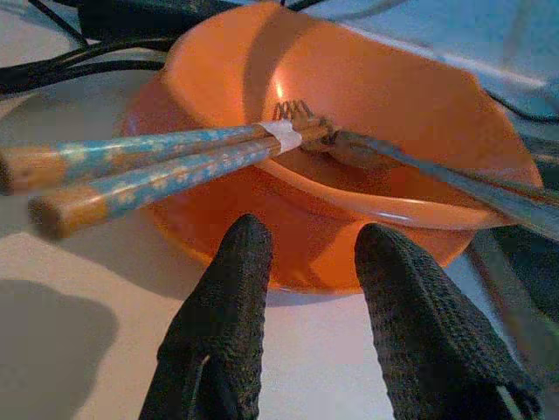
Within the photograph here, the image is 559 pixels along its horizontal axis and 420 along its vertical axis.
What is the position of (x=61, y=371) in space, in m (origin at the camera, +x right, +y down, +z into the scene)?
(-0.073, 0.053, 0.115)

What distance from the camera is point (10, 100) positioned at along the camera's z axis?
0.634ft

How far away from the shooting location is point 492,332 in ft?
0.203

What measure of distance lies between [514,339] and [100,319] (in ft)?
0.607

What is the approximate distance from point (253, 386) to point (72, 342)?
0.091 m

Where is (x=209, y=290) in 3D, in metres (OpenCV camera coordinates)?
(-0.015, 0.016, 0.069)

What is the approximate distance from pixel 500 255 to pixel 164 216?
0.189m

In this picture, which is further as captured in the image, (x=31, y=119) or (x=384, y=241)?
(x=31, y=119)

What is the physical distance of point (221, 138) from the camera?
3.73 inches

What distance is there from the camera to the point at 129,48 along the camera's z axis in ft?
0.810

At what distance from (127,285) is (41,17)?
0.242 m

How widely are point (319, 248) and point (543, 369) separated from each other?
0.118 m

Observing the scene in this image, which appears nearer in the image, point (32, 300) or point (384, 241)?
point (384, 241)

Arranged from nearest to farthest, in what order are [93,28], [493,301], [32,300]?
[32,300] → [493,301] → [93,28]

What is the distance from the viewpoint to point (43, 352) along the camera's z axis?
118 millimetres

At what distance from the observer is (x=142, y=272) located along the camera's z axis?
0.144 metres

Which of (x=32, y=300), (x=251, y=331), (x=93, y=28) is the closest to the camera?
(x=251, y=331)

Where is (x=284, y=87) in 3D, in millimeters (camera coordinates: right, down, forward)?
(0, -72, 207)

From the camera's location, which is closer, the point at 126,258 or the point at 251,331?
the point at 251,331

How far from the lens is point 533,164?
172mm

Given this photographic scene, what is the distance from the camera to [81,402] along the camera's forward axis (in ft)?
0.365

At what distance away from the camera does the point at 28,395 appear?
109 millimetres
